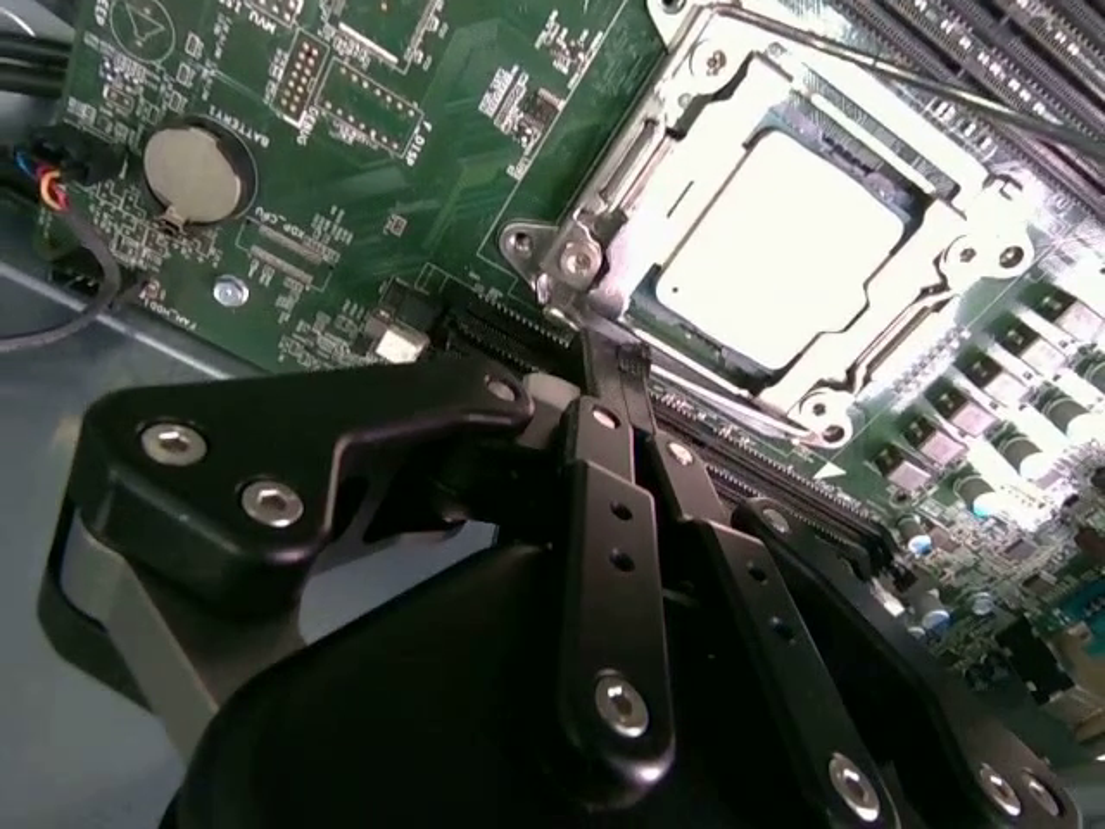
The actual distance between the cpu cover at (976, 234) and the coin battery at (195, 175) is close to 16.5 centimeters.
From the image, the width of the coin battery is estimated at 2.3 centimeters.
